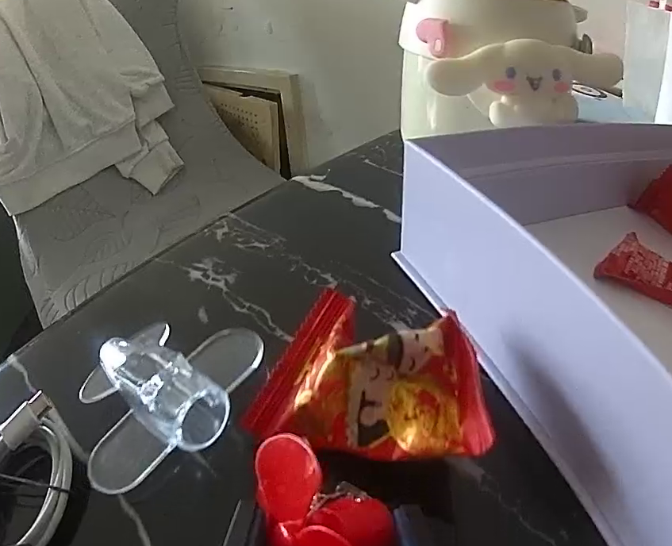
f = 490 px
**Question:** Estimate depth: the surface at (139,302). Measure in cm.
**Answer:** The camera is 21 centimeters from the surface at (139,302).

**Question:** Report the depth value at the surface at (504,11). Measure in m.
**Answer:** Looks like 0.20 meters.

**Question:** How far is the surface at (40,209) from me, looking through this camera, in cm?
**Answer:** It's 67 centimeters away.

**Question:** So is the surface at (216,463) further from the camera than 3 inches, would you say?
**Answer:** yep

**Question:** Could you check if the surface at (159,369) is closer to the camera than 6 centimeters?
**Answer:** nope

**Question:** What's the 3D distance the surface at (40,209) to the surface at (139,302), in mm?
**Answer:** Just about 606 millimeters.

